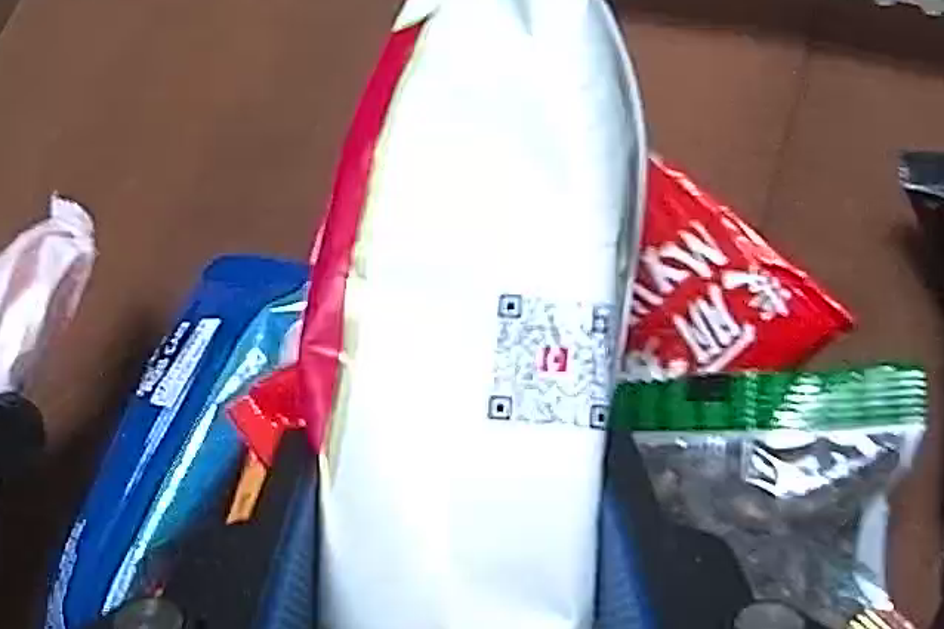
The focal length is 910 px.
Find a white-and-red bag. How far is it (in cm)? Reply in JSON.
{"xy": [494, 296], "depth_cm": 10.1}
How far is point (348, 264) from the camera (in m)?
0.10
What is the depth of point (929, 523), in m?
0.17
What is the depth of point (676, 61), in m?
0.26
